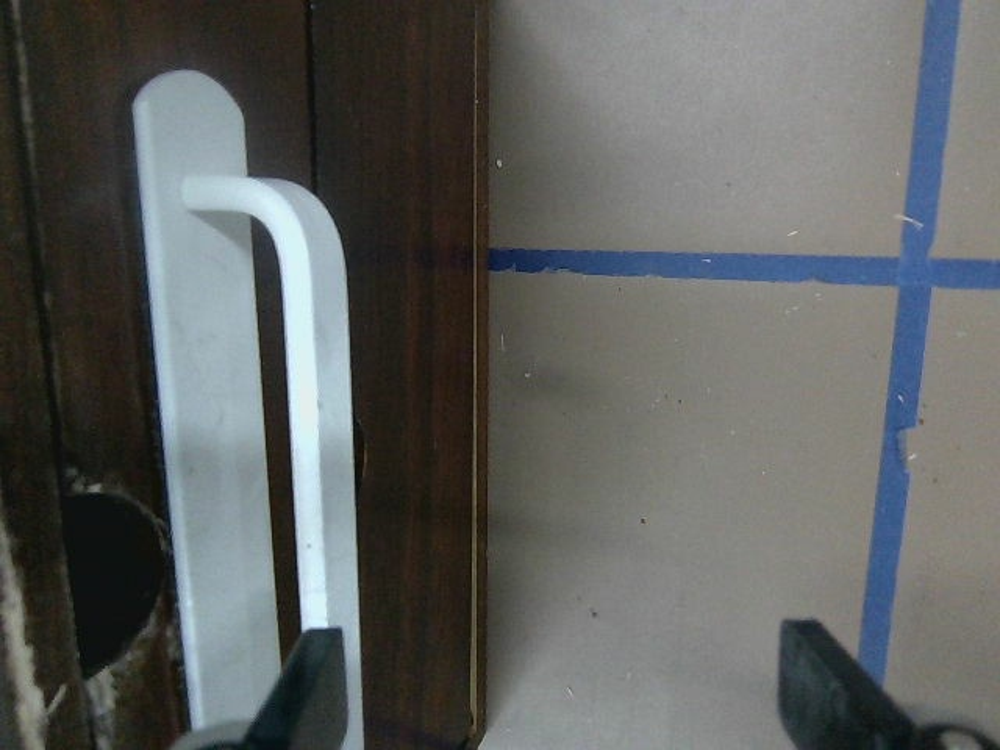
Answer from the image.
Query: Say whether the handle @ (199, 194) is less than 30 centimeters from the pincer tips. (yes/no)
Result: Yes.
